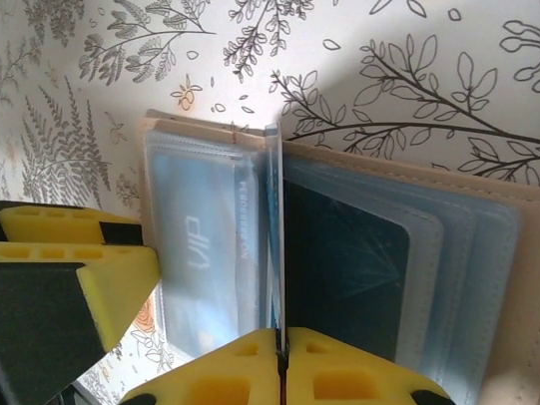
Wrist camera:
How far is the surface at (34,157) away from the surface at (224,375)? [meters] Leave out the unit. 0.277
how far apart the surface at (268,116) and the surface at (515,138)
[meters] Leave out the unit. 0.071
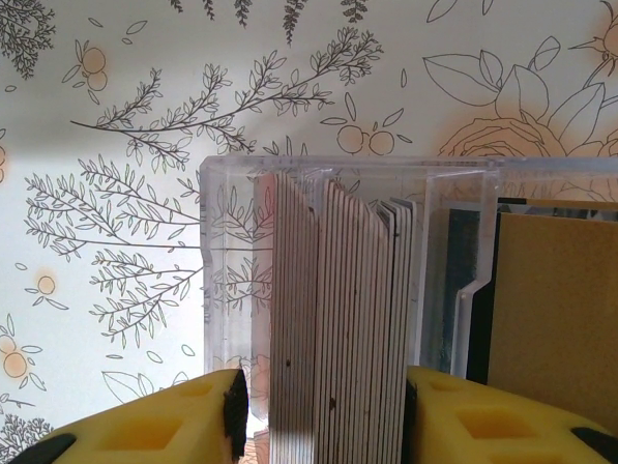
How far is the surface at (146,369) away from the surface at (355,233)? [meters] Leave out the unit. 0.132
how far apart the surface at (434,114) and the surface at (545,433)
[meters] Leave out the unit. 0.098
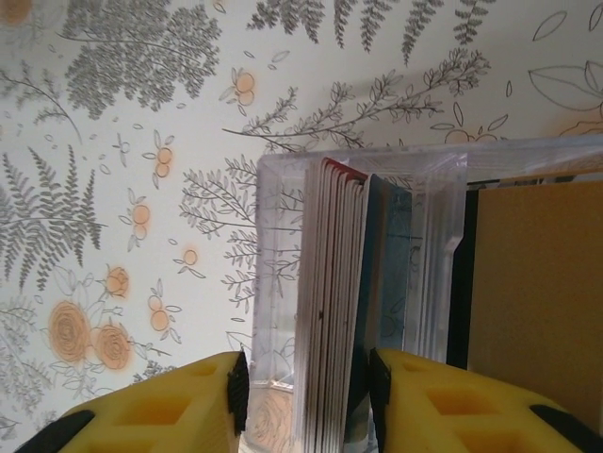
How far is the surface at (239,269) away from the surface at (340,156)? [meters] Leave out the unit. 0.075
how far apart the surface at (215,394) and the surface at (181,276)
[meters] Leave out the unit. 0.141
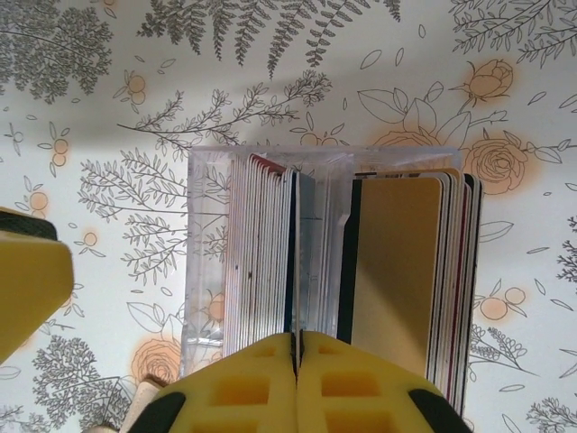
How far is the surface at (140,277) away from the surface at (423,163)? [meters] Leave out the unit. 0.166
how far apart the surface at (368,370) and the surface at (50,167)
[meters] Leave out the unit. 0.224
